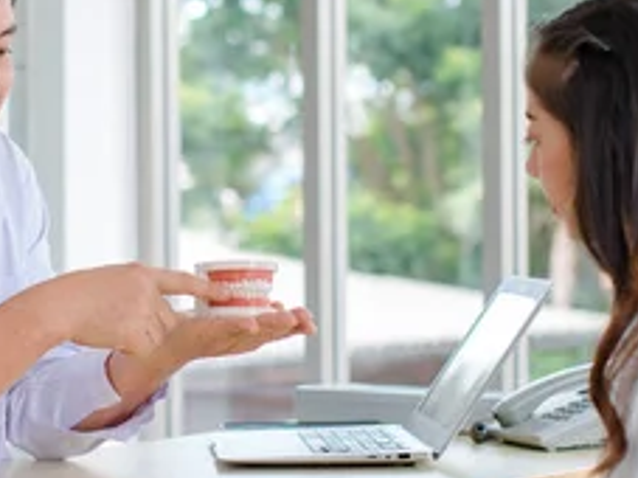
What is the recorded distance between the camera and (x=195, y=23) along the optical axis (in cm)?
450

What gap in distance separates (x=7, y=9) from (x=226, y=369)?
7.21ft

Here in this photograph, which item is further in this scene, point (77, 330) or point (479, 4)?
point (479, 4)

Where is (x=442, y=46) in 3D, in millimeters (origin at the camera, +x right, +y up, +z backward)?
(237, 370, -4006)

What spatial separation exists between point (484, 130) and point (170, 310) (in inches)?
71.3

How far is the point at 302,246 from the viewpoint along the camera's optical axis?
424 cm

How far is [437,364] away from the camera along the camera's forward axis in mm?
4081

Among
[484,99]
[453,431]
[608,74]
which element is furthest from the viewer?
[484,99]

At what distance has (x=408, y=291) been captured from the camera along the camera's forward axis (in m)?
4.07

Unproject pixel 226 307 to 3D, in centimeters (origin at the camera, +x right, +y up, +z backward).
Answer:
(-10, -7, -213)

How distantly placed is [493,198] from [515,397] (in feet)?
4.43

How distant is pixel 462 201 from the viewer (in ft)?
13.0

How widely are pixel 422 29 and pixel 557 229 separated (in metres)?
0.49

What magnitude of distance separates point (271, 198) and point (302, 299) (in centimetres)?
23

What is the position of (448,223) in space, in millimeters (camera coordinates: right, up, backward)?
(247, 30, -3995)

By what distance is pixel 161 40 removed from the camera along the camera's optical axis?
14.9ft

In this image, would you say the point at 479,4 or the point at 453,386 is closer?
the point at 453,386

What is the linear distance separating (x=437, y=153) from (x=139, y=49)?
0.88m

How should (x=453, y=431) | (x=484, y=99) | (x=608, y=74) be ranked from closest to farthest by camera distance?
(x=608, y=74), (x=453, y=431), (x=484, y=99)

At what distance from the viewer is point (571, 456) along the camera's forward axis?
242 cm

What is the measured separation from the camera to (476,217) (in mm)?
3950

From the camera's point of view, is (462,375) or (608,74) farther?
(462,375)

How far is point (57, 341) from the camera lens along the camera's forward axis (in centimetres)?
208
